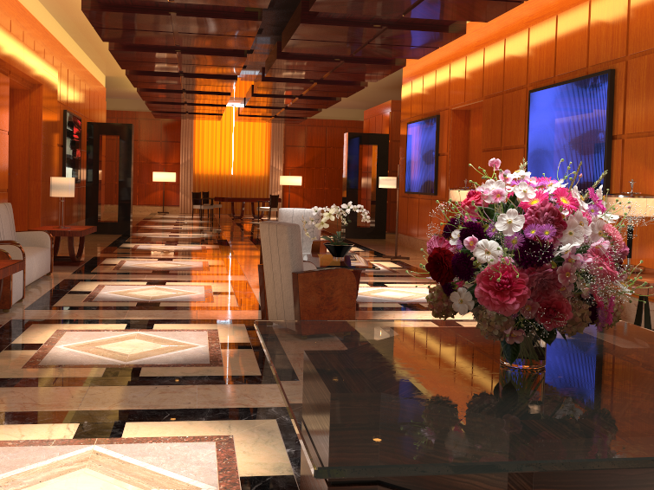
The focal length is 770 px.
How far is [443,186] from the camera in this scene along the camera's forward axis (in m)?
13.5

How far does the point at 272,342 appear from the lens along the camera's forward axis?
2.68 m

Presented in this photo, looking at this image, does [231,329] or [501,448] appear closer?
[501,448]

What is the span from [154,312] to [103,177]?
15116mm

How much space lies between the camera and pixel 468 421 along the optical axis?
1.86m

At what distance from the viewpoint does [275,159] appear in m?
29.0

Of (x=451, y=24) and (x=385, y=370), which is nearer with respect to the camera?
(x=385, y=370)

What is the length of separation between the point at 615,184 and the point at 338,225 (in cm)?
1574

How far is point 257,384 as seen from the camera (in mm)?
4948

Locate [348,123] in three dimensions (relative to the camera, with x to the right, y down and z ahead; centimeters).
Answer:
(84, -471, 2955)

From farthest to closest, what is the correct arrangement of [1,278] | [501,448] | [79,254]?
[79,254], [1,278], [501,448]

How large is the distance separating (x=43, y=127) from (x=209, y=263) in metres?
3.52

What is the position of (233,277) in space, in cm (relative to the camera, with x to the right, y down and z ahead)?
(-125, 43, 1028)

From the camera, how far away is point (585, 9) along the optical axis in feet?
28.3

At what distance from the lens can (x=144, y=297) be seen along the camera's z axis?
836 centimetres

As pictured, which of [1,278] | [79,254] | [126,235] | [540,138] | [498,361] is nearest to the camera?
[498,361]

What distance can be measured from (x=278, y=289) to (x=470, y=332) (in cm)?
364

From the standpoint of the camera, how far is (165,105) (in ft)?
67.8

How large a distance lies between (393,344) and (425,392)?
0.62 metres

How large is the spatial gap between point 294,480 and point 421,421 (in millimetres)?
1704

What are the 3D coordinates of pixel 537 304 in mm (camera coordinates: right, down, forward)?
(605, 170, 2225)

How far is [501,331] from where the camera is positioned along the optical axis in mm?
2256

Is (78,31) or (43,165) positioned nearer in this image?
(43,165)
